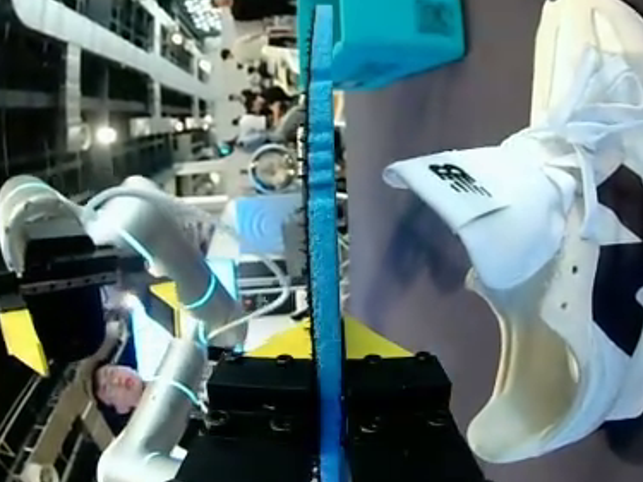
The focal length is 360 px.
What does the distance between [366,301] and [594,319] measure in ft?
2.538

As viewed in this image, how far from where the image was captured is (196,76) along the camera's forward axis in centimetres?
723.6

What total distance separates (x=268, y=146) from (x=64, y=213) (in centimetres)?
307.0

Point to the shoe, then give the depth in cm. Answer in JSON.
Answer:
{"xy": [590, 282], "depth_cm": 12.8}

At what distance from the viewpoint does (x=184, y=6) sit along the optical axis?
21.368 feet

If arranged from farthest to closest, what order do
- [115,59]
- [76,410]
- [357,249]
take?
[115,59]
[76,410]
[357,249]

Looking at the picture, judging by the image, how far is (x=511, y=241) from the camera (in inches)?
4.55

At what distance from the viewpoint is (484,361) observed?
14.73 inches

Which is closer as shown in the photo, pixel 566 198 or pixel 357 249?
pixel 566 198

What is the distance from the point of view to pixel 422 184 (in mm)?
125

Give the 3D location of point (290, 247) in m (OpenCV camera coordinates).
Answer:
(-0.258, 0.060, 3.027)

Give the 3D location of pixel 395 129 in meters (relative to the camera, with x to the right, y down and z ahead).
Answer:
(0.123, -0.184, 0.572)

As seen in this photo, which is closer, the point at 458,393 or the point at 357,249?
the point at 458,393

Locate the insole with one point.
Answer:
(323,230)

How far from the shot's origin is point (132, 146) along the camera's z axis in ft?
22.687

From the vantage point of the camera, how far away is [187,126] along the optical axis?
737.1 centimetres

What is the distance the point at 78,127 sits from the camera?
211.93 inches

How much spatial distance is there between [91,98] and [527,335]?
301.03 inches

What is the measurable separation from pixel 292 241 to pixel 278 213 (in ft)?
1.096
